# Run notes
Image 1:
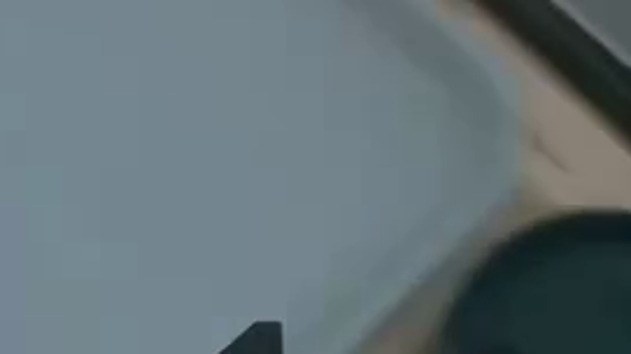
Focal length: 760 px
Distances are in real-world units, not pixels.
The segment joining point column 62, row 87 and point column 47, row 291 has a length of 10.1 cm.
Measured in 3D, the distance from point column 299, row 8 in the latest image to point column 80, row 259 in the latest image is 17.6 cm.
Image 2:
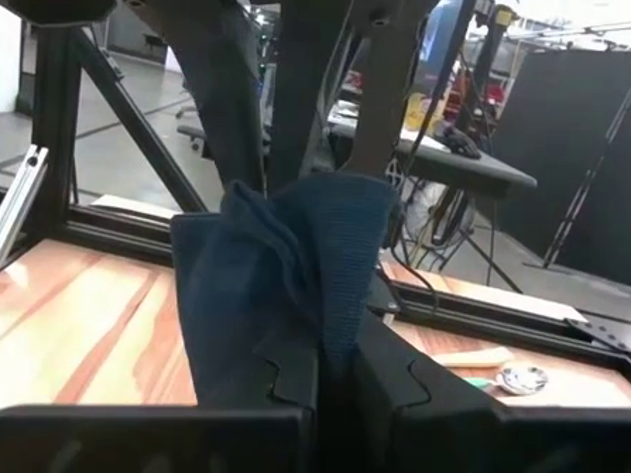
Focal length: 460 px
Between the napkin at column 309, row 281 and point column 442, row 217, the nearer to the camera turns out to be the napkin at column 309, row 281.
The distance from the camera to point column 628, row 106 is 331.6 cm.
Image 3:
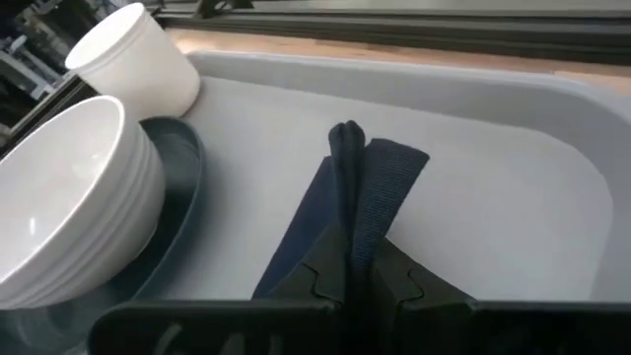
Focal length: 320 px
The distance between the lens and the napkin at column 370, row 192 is 8.2 cm.
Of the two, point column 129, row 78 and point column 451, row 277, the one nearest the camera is point column 451, row 277.
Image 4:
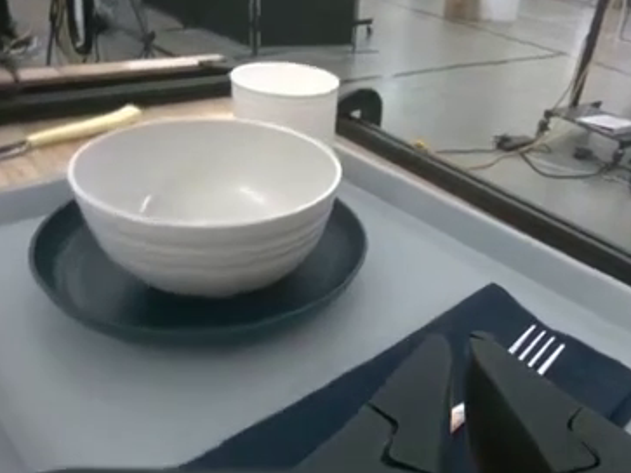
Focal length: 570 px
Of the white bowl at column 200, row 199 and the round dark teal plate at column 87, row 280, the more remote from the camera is the white bowl.
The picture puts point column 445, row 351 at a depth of 9.3 cm.
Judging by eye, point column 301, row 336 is 33.3 cm from the camera.
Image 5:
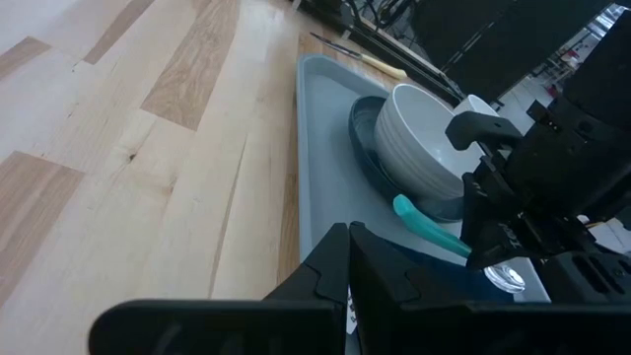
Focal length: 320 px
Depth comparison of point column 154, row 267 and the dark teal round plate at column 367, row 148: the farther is the dark teal round plate at column 367, row 148.
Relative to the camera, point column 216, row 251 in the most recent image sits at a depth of 21.8 cm.
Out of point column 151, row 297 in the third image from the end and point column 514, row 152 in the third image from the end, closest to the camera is point column 514, row 152 in the third image from the end.
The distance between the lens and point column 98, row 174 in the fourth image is 34.9 cm.
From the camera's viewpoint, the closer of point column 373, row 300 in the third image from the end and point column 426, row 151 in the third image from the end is point column 373, row 300 in the third image from the end.
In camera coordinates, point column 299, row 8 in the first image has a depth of 40.2 cm.
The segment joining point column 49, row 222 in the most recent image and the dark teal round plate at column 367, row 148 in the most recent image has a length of 29.3 cm.
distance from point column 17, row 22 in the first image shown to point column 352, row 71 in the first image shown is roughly 16.6 cm
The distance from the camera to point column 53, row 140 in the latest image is 20.1 cm.
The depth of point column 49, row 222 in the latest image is 17.4 cm.
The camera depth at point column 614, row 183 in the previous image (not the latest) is 278.9 cm.
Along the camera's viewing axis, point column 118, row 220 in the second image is 55.3 cm out.
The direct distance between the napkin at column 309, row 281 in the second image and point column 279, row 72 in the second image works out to 5.3 cm.
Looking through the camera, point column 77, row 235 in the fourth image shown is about 36.7 cm away.
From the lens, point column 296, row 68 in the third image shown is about 26.4 cm away.
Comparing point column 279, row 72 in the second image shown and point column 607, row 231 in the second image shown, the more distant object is point column 607, row 231 in the second image shown.
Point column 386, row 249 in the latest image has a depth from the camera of 8.3 cm.
